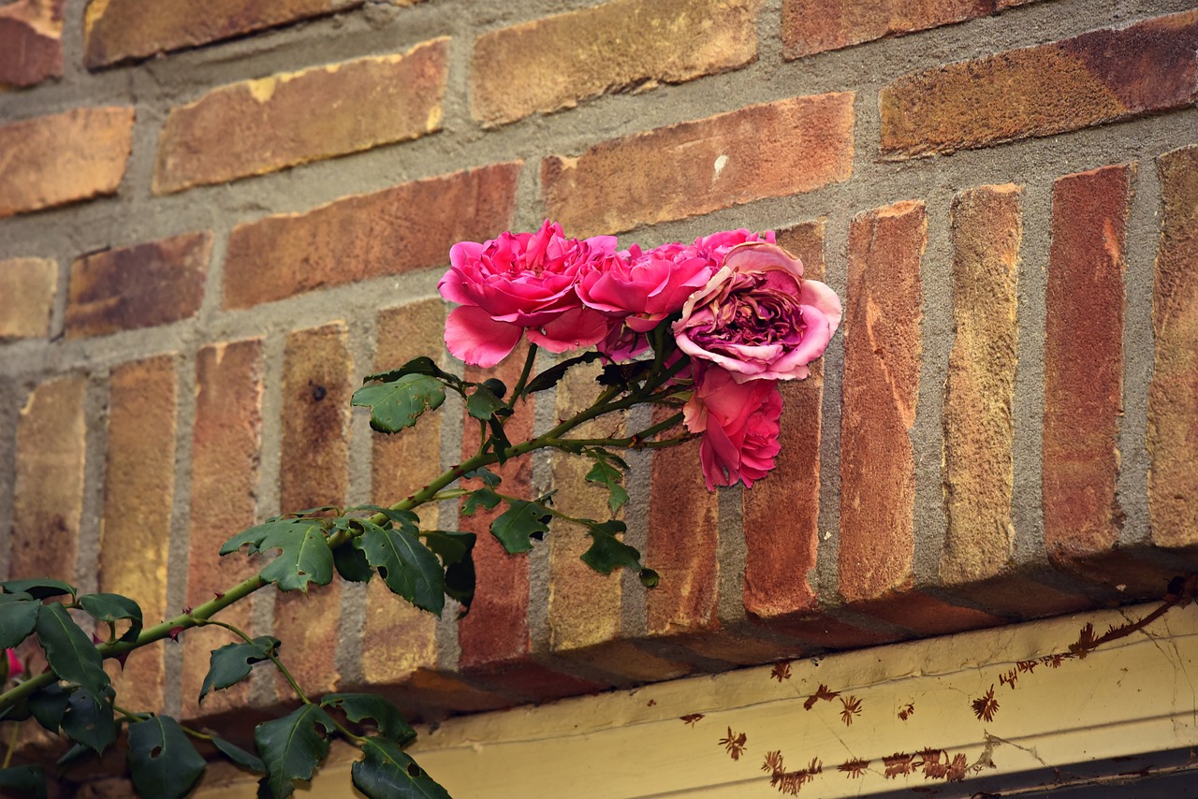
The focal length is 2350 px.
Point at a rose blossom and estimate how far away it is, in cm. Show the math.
Location: (520, 294)
Edge pixels: (445, 320), (615, 256)
Apparent size = sqrt((615 - 445)**2 + (320 - 256)**2) = 182 px
Actual size ~ 9.2 cm
Distance from the camera = focal length * actual size / apparent size = 2350 * 9.2 / 182 = 118.8 cm
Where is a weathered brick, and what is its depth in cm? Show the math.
Location: (1086, 363)
Edge pixels: (1074, 564), (1093, 173)
Apparent size = sqrt((1093 - 1074)**2 + (564 - 173)**2) = 391 px
Actual size ~ 19.9 cm
Distance from the camera = focal length * actual size / apparent size = 2350 * 19.9 / 391 = 119.6 cm
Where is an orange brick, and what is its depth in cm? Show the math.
Location: (704, 165)
Edge pixels: (546, 200), (852, 131)
Apparent size = sqrt((852 - 546)**2 + (200 - 131)**2) = 314 px
Actual size ~ 18.1 cm
Distance from the camera = focal length * actual size / apparent size = 2350 * 18.1 / 314 = 135.5 cm
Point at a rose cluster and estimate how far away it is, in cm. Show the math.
Location: (646, 293)
Edge pixels: (448, 271), (822, 354)
Apparent size = sqrt((822 - 448)**2 + (354 - 271)**2) = 383 px
Actual size ~ 19.3 cm
Distance from the camera = focal length * actual size / apparent size = 2350 * 19.3 / 383 = 118.4 cm
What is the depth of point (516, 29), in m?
1.443
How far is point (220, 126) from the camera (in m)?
1.525
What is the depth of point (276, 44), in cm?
152.4
